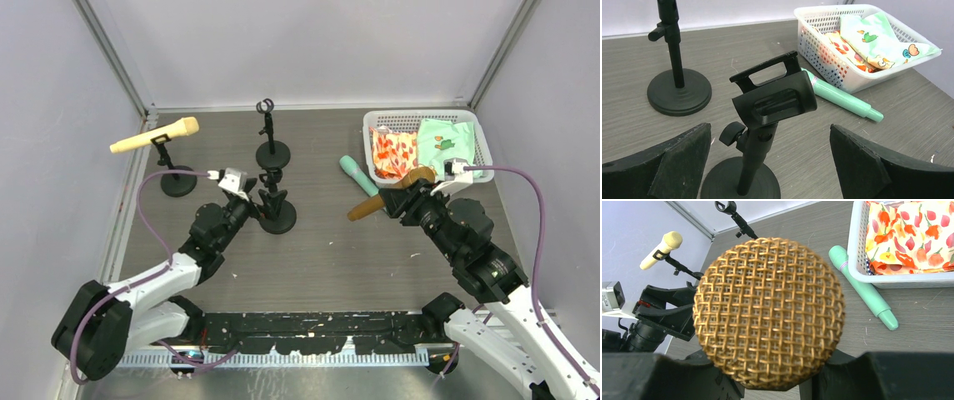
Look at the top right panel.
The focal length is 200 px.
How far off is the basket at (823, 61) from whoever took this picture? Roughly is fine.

It's 19 inches away.

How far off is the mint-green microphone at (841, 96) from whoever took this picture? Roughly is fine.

It's 17 inches away.

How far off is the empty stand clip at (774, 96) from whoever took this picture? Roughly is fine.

It's 5 inches away.

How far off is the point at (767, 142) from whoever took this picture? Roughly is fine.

It's 6 inches away.

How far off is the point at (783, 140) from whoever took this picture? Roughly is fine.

It's 14 inches away.

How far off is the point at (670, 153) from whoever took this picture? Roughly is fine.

It's 4 inches away.

